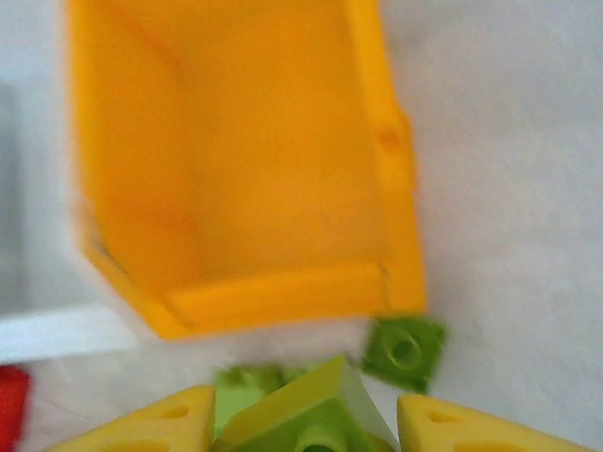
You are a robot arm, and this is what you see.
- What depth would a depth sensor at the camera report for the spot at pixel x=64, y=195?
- 26.8 centimeters
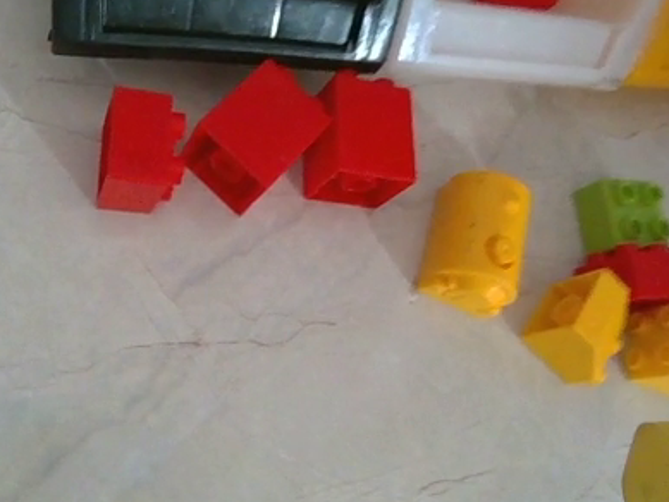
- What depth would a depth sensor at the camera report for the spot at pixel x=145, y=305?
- 22.4 centimeters
